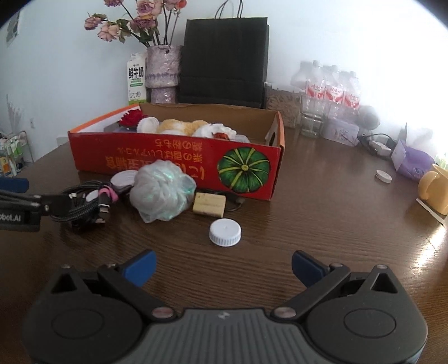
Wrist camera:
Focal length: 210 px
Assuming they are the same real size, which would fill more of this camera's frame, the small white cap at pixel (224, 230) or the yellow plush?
The small white cap.

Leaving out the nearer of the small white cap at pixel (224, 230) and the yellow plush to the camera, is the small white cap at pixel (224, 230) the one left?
No.

